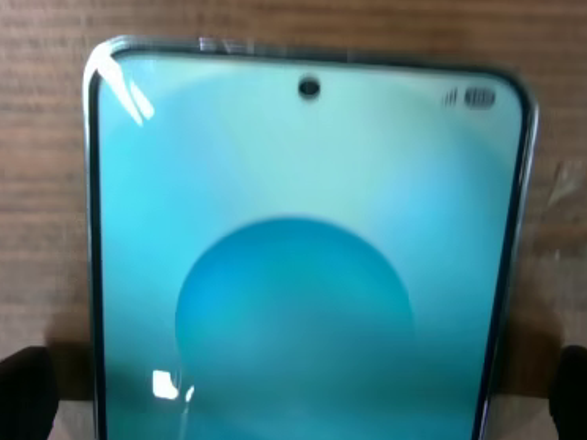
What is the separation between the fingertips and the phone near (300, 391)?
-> 4 mm
